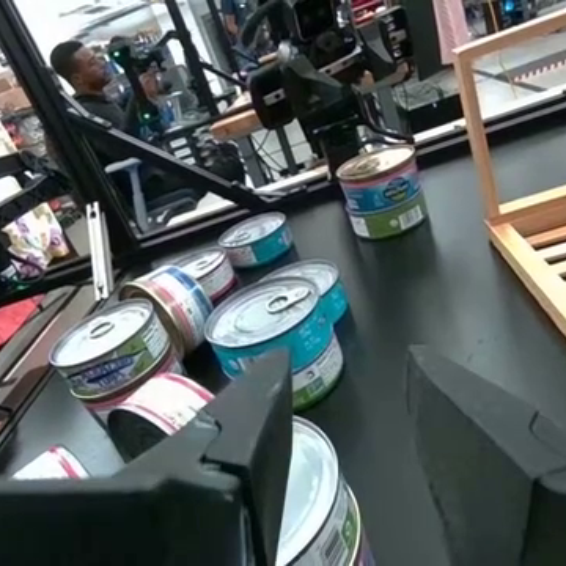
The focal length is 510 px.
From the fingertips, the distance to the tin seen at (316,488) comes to 11 cm.
